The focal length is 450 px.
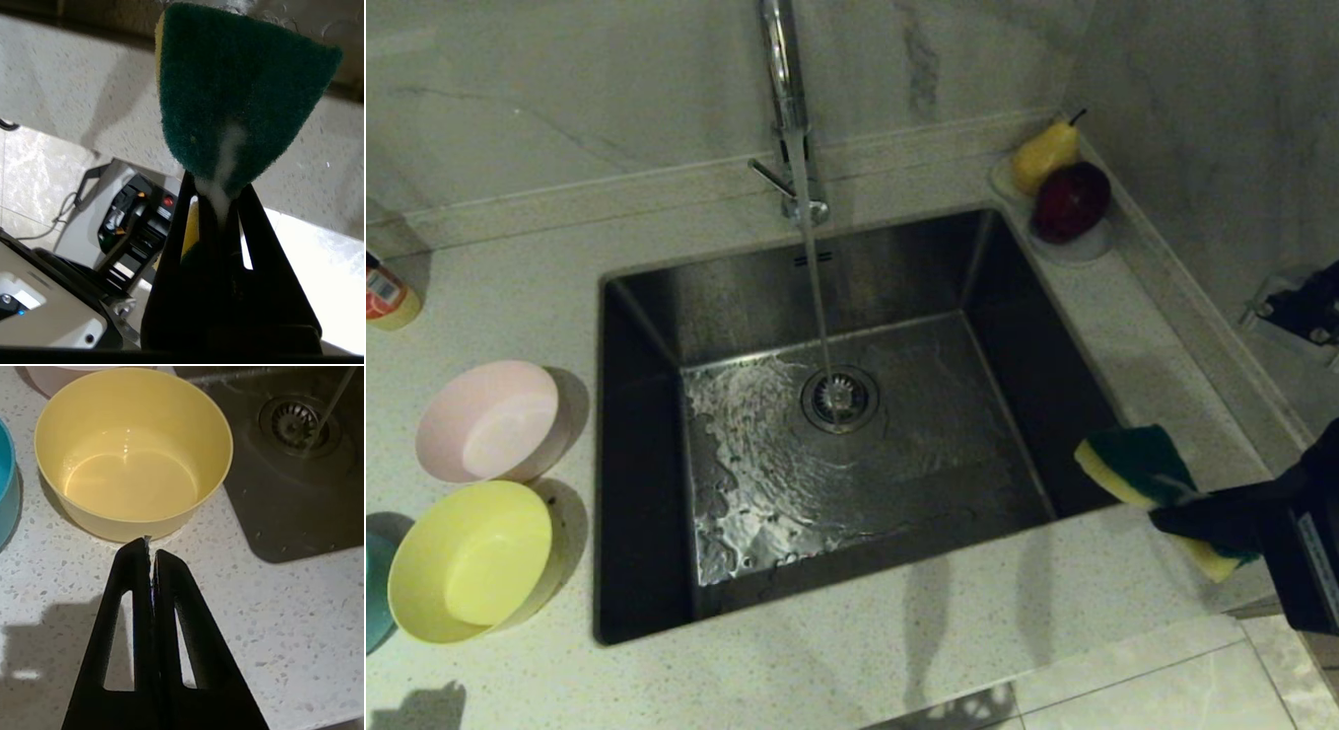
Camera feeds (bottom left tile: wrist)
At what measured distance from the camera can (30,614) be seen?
268 millimetres

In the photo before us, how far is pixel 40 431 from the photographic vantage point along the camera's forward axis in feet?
0.915

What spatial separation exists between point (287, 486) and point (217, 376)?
119 mm

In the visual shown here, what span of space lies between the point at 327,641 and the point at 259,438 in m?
0.162

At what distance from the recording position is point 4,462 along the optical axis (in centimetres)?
29.2

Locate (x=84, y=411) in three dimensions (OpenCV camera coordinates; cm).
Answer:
(-7.1, -9.8, 32.6)

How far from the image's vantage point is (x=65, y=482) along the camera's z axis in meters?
0.321

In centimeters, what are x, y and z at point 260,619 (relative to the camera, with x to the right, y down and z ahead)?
(4.7, 4.5, 29.3)

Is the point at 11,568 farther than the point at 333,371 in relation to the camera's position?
No

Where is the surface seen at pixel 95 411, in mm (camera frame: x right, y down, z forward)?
(-64, -100, 332)

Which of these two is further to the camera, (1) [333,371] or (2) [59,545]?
(1) [333,371]

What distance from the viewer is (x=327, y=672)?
28.3cm

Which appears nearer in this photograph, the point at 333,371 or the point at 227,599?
the point at 227,599

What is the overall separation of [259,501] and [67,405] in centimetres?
15.1

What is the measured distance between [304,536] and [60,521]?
16.8 cm

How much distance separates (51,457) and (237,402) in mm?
164

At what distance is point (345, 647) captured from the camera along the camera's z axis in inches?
11.56

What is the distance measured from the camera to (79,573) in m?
0.288

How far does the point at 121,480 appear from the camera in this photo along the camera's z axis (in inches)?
12.92

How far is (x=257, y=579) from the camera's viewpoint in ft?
1.008

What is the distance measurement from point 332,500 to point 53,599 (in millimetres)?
211
